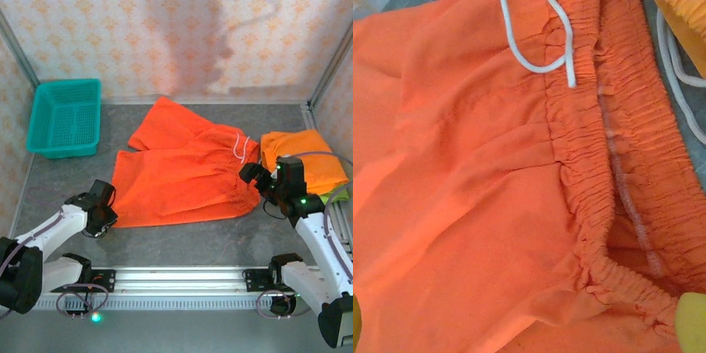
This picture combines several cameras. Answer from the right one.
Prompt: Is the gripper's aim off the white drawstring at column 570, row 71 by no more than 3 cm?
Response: nope

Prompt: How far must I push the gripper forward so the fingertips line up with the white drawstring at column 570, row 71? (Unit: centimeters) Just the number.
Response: 19.3

